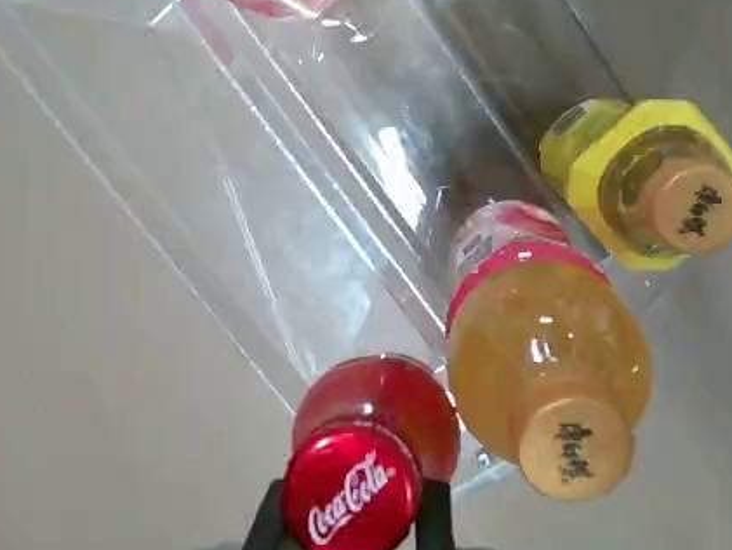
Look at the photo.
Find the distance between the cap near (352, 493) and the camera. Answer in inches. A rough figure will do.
approximately 5in
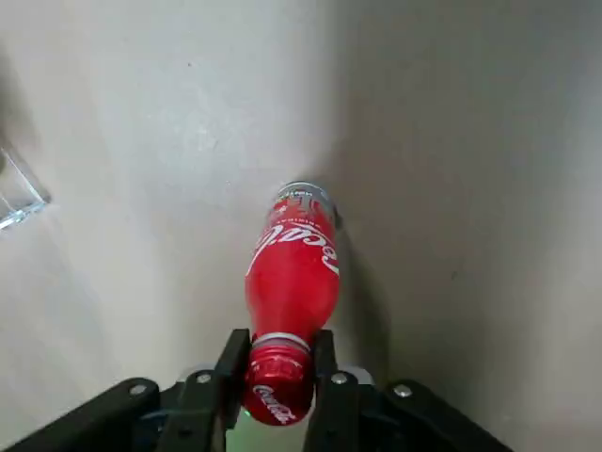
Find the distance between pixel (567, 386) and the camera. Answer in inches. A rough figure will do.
approximately 14in
